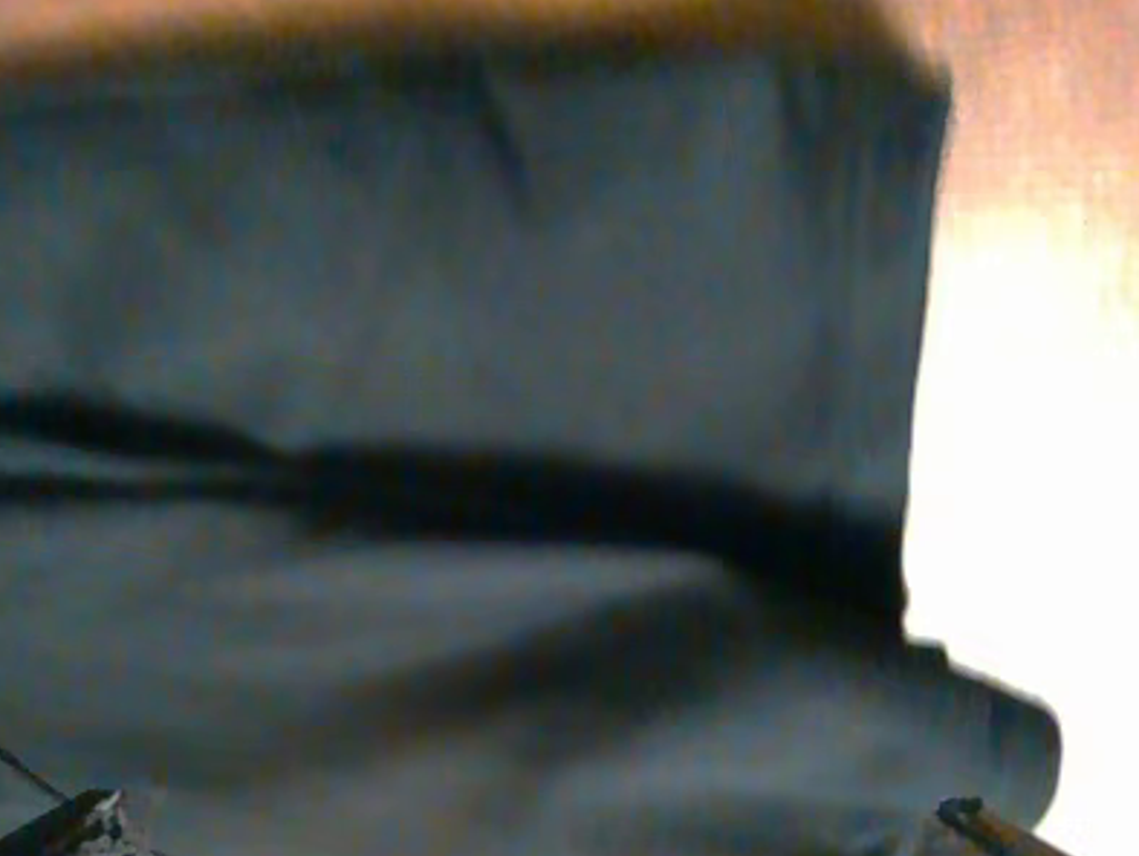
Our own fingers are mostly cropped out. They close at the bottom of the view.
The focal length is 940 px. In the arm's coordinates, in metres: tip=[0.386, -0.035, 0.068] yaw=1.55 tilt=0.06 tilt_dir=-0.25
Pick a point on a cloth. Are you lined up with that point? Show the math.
Cloth: pixel (290, 417)
Going straight down, the gripper lands at: (537, 500)
Error right in the picture ≈ -0.041 m
Error up in the picture ≈ 0.015 m
Picture right, in the arm's axes = (cos(yaw), sin(yaw)) = (cos(1.55), sin(1.55)) = (0.021, 1.000)
Picture up, in the arm's axes = (-sin(yaw), cos(yaw)) = (-1.000, 0.021)
Move = error right * picture right + error up * picture up = -0.041 * (0.021, 1.000) + 0.015 * (-1.000, 0.021) = (-0.016, -0.041) m
New position = tip + move = (0.386, -0.035) + (-0.016, -0.041) = (0.370, -0.076) m
Length of the move = sqrt((-0.016)^2 + (-0.041)^2) = 0.044 m
Lined up (within 0.02 m)? 0.044 >= 0.02, so no
